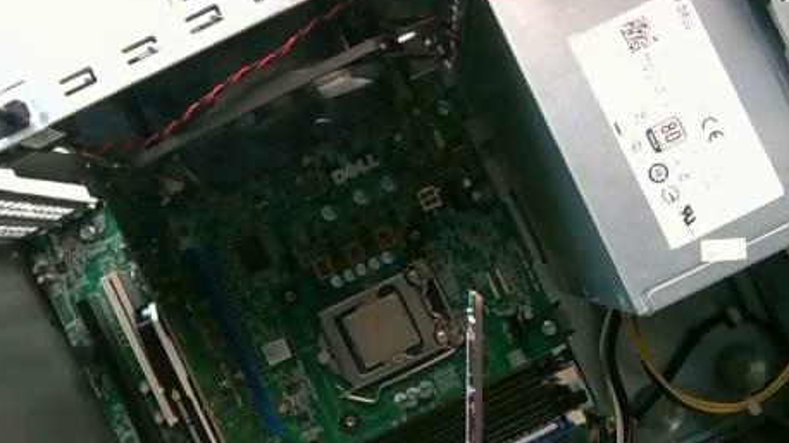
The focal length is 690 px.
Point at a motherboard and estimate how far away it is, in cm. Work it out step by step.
Position in the image: (264, 328)
Endpoints: (110, 425), (526, 250)
Size in the image = sqrt((526 - 110)**2 + (425 - 250)**2) = 451 px
Physical size ~ 24.4 cm
Distance from the camera = focal length * physical size / size in the image = 690 * 24.4 / 451 = 37.3 cm
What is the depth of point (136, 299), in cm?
36.3
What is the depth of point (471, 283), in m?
0.368
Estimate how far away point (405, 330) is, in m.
0.362
